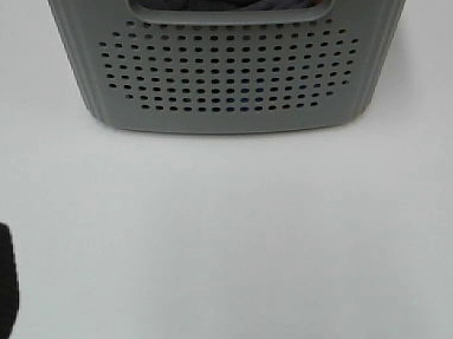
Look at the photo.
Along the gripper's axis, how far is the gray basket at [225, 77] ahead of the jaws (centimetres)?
27.0

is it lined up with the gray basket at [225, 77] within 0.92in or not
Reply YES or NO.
NO

